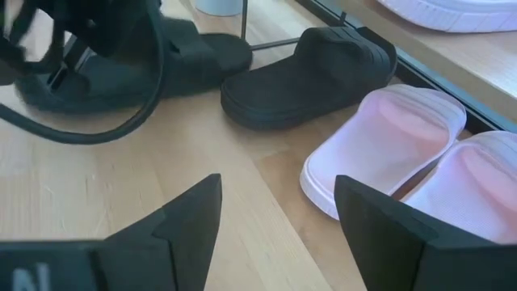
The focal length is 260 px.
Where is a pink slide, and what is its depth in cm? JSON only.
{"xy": [405, 126], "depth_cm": 30.0}
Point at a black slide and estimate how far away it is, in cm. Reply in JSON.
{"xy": [340, 65], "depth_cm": 34.4}
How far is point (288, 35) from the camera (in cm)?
47.1
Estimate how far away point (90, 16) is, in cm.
19.2
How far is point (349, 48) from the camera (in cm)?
34.0
